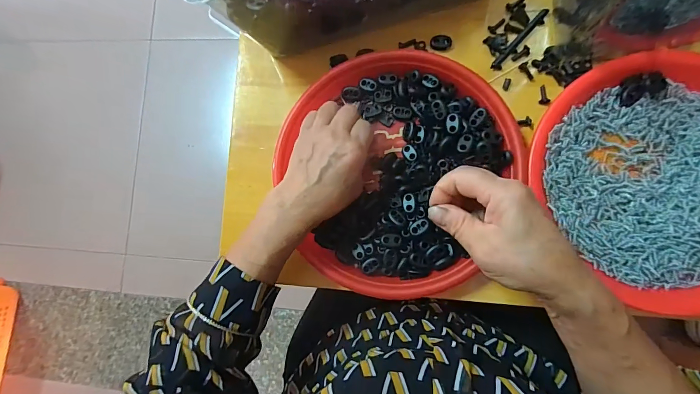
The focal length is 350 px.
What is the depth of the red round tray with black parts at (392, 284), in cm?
35.3
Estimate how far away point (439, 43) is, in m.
0.367
